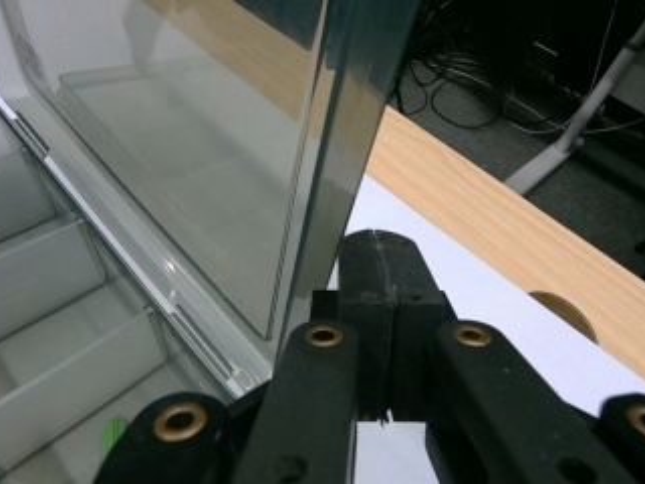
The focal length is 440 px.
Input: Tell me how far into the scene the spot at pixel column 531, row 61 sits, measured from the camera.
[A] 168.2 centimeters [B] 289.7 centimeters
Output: [A] 168.2 centimeters
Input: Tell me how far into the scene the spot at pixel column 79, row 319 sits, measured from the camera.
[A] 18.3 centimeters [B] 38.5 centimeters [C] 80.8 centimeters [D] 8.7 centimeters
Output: [A] 18.3 centimeters
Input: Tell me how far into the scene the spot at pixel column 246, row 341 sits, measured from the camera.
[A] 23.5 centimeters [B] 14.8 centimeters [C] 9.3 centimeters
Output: [B] 14.8 centimeters
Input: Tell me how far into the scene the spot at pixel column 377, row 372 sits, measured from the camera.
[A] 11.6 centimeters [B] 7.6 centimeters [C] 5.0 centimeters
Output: [B] 7.6 centimeters
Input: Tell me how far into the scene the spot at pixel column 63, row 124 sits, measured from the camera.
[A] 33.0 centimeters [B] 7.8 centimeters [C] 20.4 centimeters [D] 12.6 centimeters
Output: [C] 20.4 centimeters
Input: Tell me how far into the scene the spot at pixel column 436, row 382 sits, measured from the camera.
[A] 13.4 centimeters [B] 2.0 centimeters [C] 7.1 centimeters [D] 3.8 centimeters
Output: [C] 7.1 centimeters
